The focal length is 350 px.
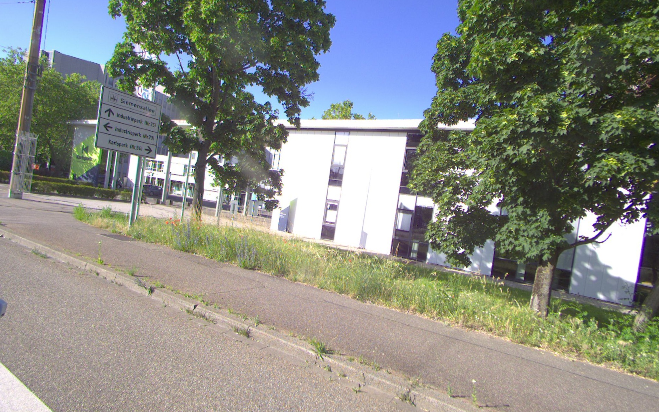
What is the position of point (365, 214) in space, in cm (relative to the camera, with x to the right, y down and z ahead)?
(242, 56, 2320)

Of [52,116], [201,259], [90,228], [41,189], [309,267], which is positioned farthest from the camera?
[52,116]

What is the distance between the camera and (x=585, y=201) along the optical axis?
235 inches

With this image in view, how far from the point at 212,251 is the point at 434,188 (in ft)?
19.3

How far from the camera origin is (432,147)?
1056cm

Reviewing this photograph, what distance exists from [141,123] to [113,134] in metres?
0.93

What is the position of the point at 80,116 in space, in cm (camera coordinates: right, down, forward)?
(-3318, -1136, 4646)

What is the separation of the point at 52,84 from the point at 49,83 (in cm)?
344

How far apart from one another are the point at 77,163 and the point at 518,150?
180 ft

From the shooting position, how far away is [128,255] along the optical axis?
757 centimetres

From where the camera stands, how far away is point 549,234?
24.7ft

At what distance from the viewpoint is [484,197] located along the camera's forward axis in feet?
27.2

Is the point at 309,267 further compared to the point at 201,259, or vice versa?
the point at 201,259

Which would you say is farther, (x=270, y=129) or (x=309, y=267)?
(x=270, y=129)

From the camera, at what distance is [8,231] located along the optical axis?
27.7ft

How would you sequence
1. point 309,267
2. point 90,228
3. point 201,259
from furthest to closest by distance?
point 90,228 → point 201,259 → point 309,267

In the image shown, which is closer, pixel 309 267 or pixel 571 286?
pixel 309 267

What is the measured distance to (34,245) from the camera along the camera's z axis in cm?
741

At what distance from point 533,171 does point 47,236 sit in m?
10.7

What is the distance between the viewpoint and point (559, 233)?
7.94 metres

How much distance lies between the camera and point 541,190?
5.99 m

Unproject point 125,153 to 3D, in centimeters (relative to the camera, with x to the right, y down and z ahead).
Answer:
(-646, -160, 1104)

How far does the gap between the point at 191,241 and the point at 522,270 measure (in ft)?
57.6
